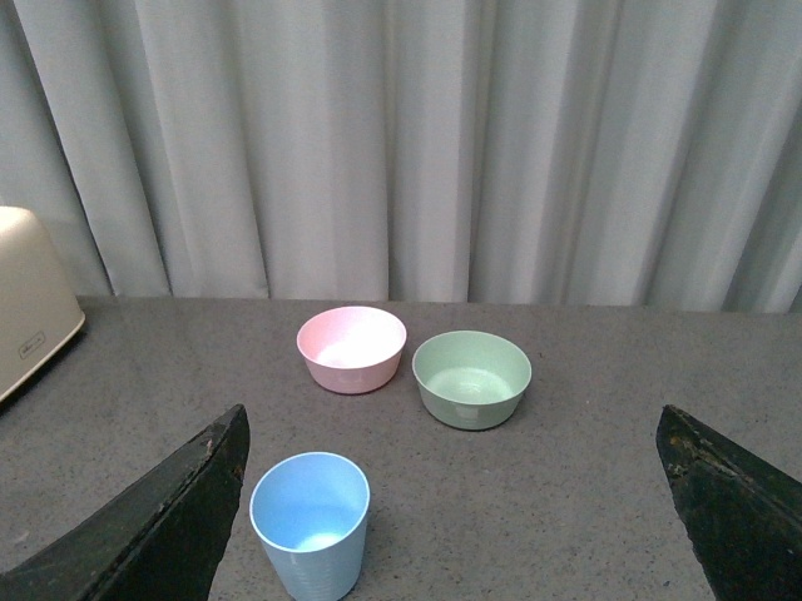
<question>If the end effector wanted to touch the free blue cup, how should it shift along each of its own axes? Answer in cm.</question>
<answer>Left by 7.7 centimetres, down by 24.2 centimetres and forward by 17.2 centimetres</answer>
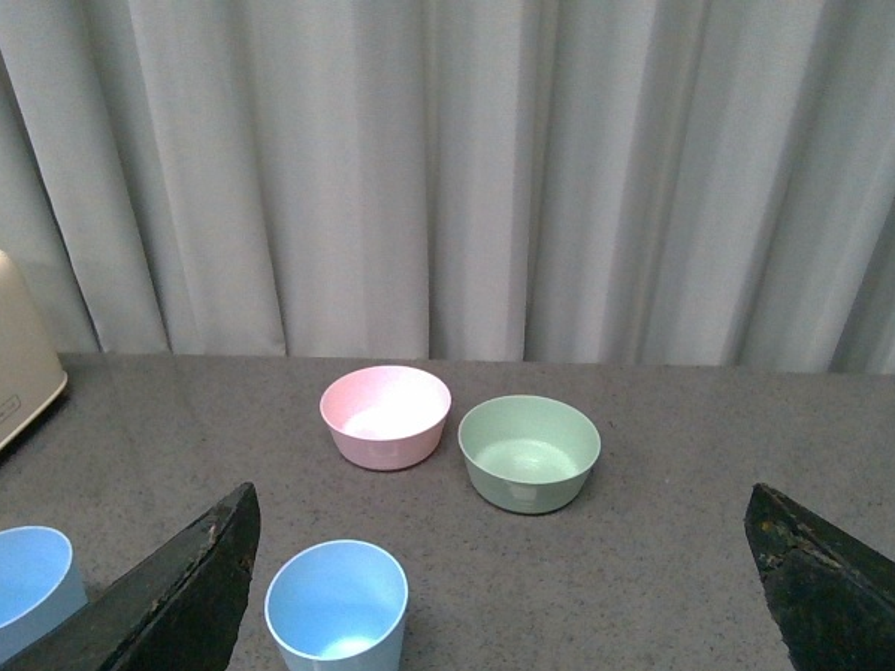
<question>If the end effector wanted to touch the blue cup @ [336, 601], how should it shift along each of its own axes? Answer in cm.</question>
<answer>Left by 7.4 centimetres, down by 24.4 centimetres and forward by 17.2 centimetres</answer>
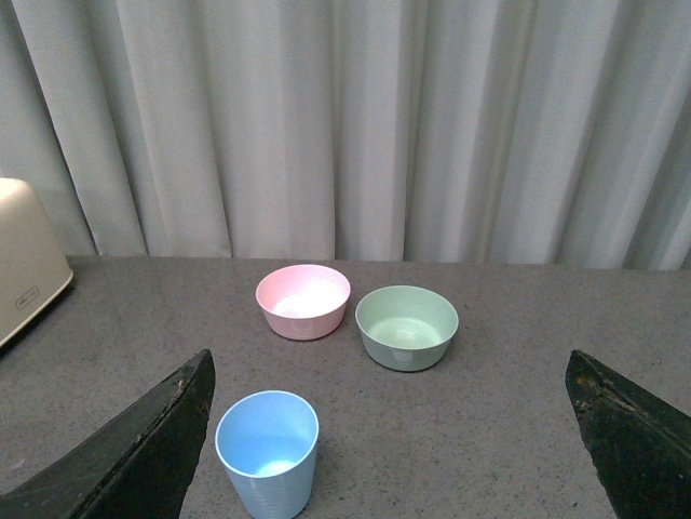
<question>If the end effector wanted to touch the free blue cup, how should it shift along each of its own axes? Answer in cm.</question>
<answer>Left by 7.7 centimetres, down by 24.2 centimetres and forward by 17.2 centimetres</answer>
